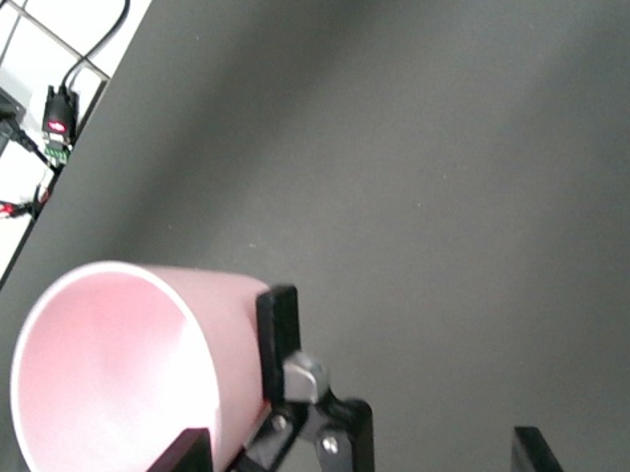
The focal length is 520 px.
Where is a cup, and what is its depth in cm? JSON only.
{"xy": [122, 362], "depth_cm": 20.2}
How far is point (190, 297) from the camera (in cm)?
15.8
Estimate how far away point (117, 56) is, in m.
0.586
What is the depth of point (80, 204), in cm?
64.1
